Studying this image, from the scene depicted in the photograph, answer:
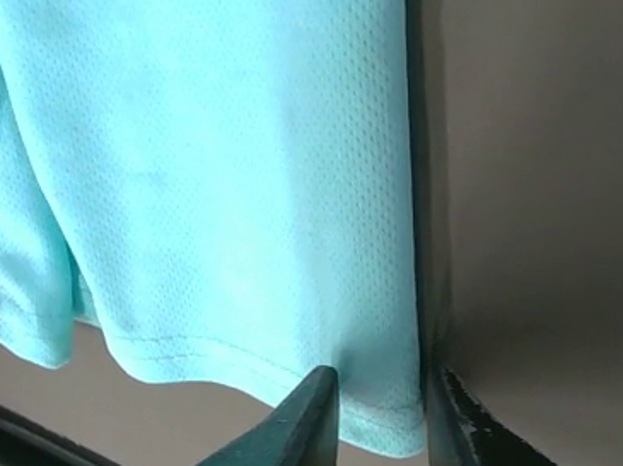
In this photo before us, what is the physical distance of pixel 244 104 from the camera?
140 millimetres

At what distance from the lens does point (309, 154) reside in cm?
13.2

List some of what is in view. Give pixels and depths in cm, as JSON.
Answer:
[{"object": "teal hem", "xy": [202, 364], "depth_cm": 17.9}]

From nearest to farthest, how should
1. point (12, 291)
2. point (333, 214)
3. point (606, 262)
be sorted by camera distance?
point (606, 262), point (333, 214), point (12, 291)

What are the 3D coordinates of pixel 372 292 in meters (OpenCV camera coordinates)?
(0.013, 0.012, 0.134)

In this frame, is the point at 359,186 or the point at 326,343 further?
the point at 326,343

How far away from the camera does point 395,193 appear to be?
126 millimetres

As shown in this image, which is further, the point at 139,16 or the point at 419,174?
the point at 139,16

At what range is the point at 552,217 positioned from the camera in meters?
0.115

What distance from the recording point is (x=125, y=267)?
17.8 centimetres

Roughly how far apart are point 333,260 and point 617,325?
0.057 meters

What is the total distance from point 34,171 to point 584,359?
0.142m

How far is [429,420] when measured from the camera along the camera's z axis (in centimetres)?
14.0

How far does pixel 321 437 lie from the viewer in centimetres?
10.7

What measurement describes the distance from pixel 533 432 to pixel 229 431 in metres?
0.100

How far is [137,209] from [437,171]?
8.0cm

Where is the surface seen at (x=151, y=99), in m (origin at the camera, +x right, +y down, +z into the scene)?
(-0.035, -0.029, 0.157)

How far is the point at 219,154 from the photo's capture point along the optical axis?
5.93 inches
